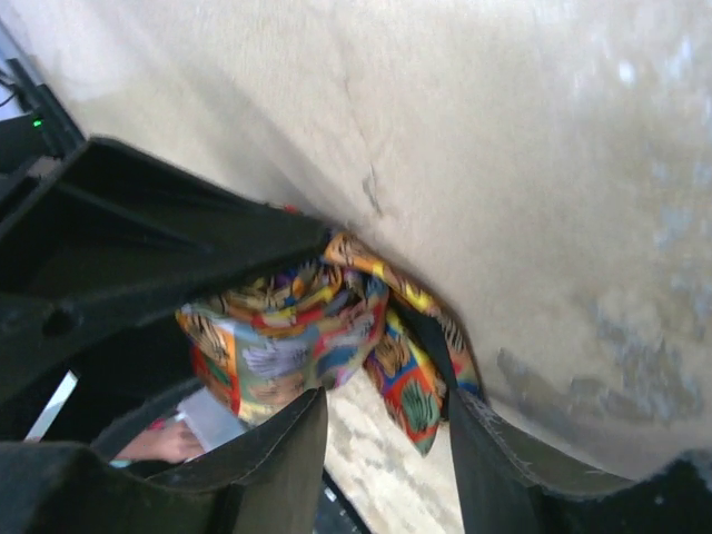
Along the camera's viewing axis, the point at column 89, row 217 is 152 mm out.
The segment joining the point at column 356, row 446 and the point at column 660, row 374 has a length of 206 mm.
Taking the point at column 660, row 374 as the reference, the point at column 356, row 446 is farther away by 178 mm.
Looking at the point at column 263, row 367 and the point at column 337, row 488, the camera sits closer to the point at column 263, row 367.
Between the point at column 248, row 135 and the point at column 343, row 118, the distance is 70 mm.
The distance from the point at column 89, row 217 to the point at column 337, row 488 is 272 mm.
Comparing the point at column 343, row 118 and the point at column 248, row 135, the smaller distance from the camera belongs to the point at column 343, row 118.
